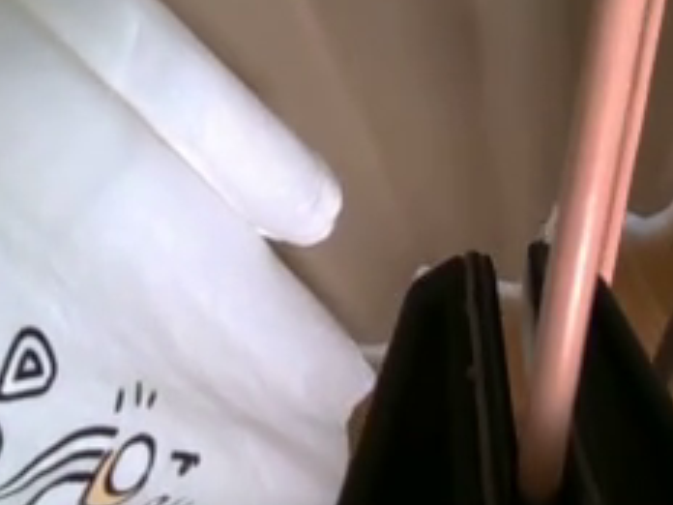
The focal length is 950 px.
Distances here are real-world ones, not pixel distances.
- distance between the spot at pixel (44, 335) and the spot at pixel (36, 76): 0.108 metres
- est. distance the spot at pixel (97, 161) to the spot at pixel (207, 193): 0.091 metres
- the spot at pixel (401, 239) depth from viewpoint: 1.063 metres
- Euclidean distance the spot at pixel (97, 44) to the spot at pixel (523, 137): 0.576 metres
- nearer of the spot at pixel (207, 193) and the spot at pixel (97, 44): the spot at pixel (97, 44)
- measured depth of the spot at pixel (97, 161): 0.402 metres
